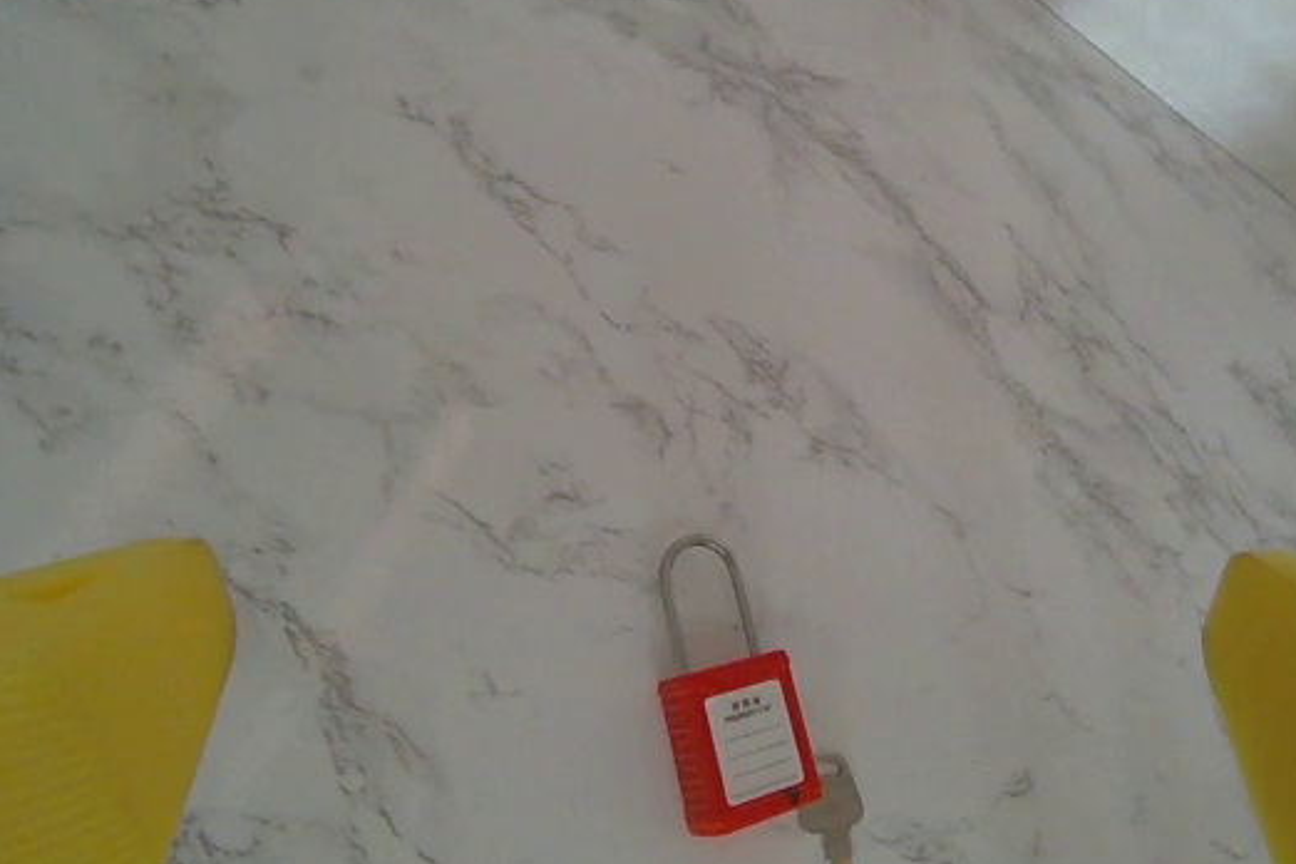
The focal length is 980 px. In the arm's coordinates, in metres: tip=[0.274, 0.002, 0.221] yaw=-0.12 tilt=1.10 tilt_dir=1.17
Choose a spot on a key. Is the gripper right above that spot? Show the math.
Key: pixel (832, 810)
Going straight down, the gripper lands at: (345, 741)
Error right in the image ≈ 0.154 m
Error up in the image ≈ -0.013 m
Image right, in the arm's axes = (cos(yaw), sin(yaw)) = (cos(-0.12), sin(-0.12)) = (0.993, -0.120)
Image up, in the arm's axes = (-sin(yaw), cos(yaw)) = (0.120, 0.993)
Move = error right × image right + error up × image up = 0.154 × (0.993, -0.120) + (-0.013) × (0.120, 0.993) = (0.151, -0.031) m
Target = tip + move = (0.274, 0.002) + (0.151, -0.031) = (0.425, -0.029) m
Distance to move = √(0.151² + (-0.031)²) = 0.154 m
Lined up (within 0.02 m)? 0.154 ≥ 0.02, so no
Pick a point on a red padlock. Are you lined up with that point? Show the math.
Red padlock: pixel (733, 741)
Going straight down, the gripper lands at: (345, 741)
Error right in the image ≈ 0.107 m
Error up in the image ≈ 0.005 m
Image right, in the arm's axes = (cos(yaw), sin(yaw)) = (cos(-0.12), sin(-0.12)) = (0.993, -0.120)
Image up, in the arm's axes = (-sin(yaw), cos(yaw)) = (0.120, 0.993)
Move = error right × image right + error up × image up = 0.107 × (0.993, -0.120) + 0.005 × (0.120, 0.993) = (0.107, -0.008) m
Target = tip + move = (0.274, 0.002) + (0.107, -0.008) = (0.381, -0.006) m
Distance to move = √(0.107² + (-0.008)²) = 0.107 m
Lined up (within 0.02 m)? 0.107 ≥ 0.02, so no
